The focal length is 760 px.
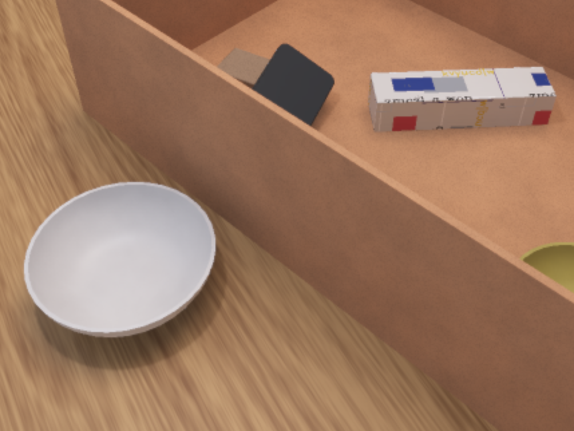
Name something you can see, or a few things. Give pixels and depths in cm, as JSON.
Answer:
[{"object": "box", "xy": [459, 99], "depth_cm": 73.2}, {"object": "bowl", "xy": [119, 259], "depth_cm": 65.7}]

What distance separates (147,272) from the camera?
0.647 metres

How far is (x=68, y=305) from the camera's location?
61.8 centimetres

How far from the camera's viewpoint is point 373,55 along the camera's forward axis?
2.759 ft

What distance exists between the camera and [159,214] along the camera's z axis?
66.9 cm

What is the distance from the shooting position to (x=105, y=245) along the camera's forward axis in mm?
664

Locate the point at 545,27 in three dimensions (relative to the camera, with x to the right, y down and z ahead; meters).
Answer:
(0.278, -0.202, 0.798)

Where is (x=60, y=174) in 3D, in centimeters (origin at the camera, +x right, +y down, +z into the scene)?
(-21.4, -3.9, 72.7)

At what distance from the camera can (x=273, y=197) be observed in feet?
1.975

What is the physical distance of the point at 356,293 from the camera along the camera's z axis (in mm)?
595

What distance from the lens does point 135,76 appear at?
2.150ft
